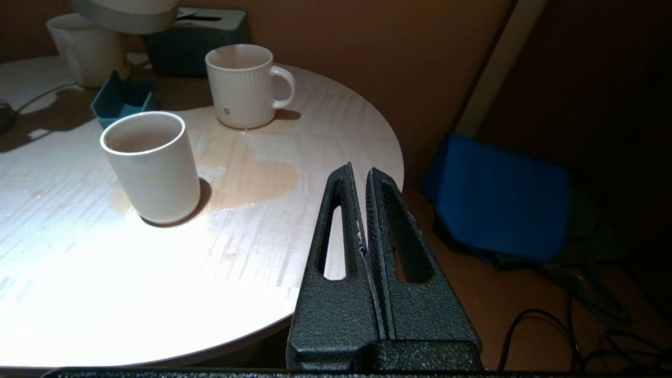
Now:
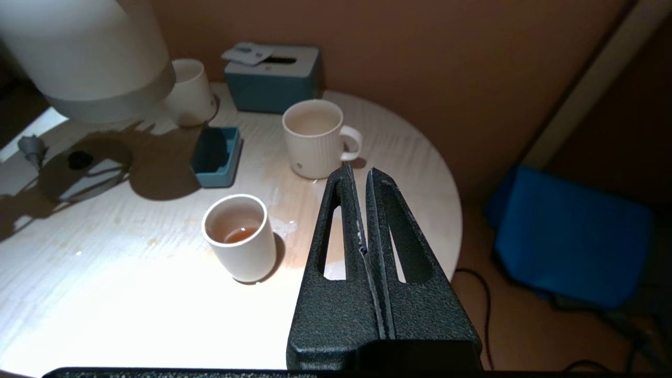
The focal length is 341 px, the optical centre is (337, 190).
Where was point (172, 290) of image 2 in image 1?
[61, 239]
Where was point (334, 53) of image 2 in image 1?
[262, 17]
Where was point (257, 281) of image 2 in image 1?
[174, 223]
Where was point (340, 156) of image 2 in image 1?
[272, 103]
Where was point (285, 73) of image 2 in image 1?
[209, 26]
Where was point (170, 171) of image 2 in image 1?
[69, 127]
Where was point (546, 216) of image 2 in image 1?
[480, 178]
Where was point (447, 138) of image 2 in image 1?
[382, 113]
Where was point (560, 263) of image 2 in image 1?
[498, 222]
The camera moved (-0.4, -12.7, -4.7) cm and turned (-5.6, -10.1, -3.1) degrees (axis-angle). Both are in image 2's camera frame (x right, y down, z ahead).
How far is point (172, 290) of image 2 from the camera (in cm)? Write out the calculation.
In image 1: (61, 239)
Lens distortion: small
Without the rotation = (61, 239) rotated by (5.6, 10.1, 3.1) degrees = (149, 190)
Shift in y = 190 - 290 = -100 px
Pixels from centre = 190 - 190 = 0 px
Depth = (focal length * move down - pixels from centre * move ahead) / shift = (341 * (-12.7) - 0 * (-4.7)) / (-100) = (-4330.7 - 0) / (-100) = -4330.7 / (-100) = 43.3 cm
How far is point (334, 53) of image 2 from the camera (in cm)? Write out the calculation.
In image 1: (262, 17)
Lens distortion: small
Without the rotation = (262, 17) rotated by (5.6, 10.1, 3.1) degrees = (331, -25)
Shift in y = -25 - 53 = -78 px
Pixels from centre = -25 - 190 = -215 px
Depth = (focal length * move down - pixels from centre * move ahead) / shift = (341 * (-12.7) - (-215) * (-4.7)) / (-78) = (-4330.7 - 1010.5) / (-78) = -5341.2 / (-78) = 68.5 cm
